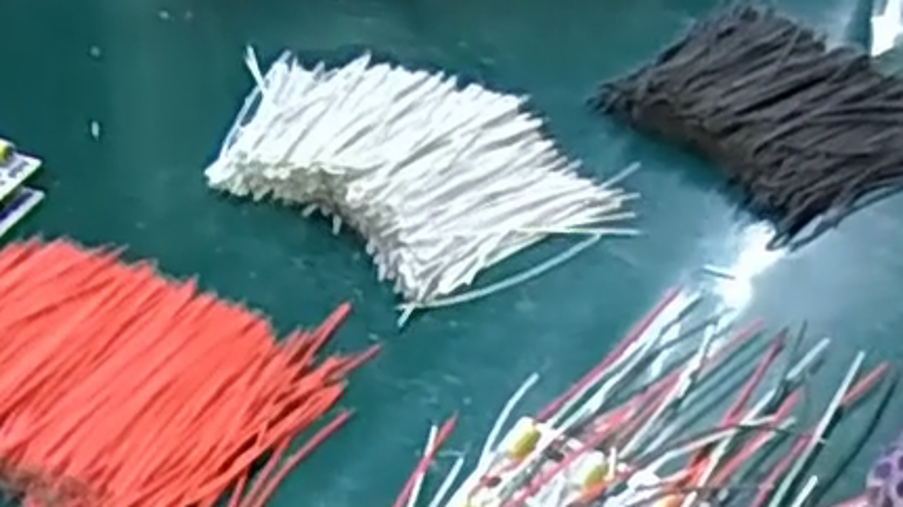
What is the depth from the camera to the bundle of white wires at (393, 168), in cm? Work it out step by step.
Edge pixels: (207, 168), (631, 217)
Physical span across the view ≈ 15.6 cm
Span in the image = √((631 - 207)² + (217 - 168)²) = 427 px
Focal length ≈ 1250 px
Distance from the camera = focal length · physical span / span in the image = 1250 · 15.6 / 427 = 45.7 cm
